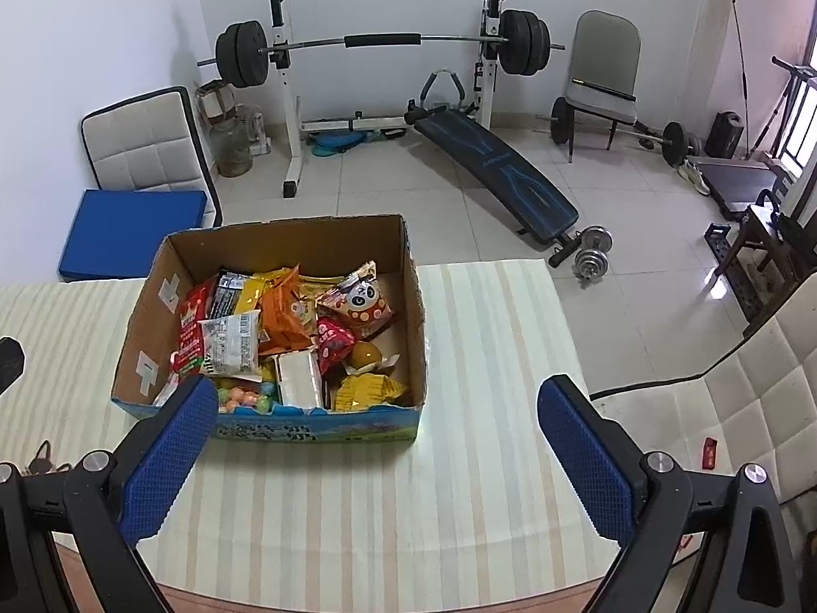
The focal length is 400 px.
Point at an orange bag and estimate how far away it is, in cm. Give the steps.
Pixel: (284, 333)
Opposite edges: (273, 284), (286, 352)
Apparent size = sqrt((286 - 273)**2 + (352 - 284)**2) = 69 px
Physical size ~ 8.0 cm
Depth = focal length * physical size / apparent size = 400 * 8.0 / 69 = 46.4 cm
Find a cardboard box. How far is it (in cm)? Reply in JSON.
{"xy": [327, 247], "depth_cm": 51.3}
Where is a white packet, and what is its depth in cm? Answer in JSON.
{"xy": [228, 339], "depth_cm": 43.0}
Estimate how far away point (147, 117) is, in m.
0.943
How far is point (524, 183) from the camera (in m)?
1.592
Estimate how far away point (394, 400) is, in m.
0.417
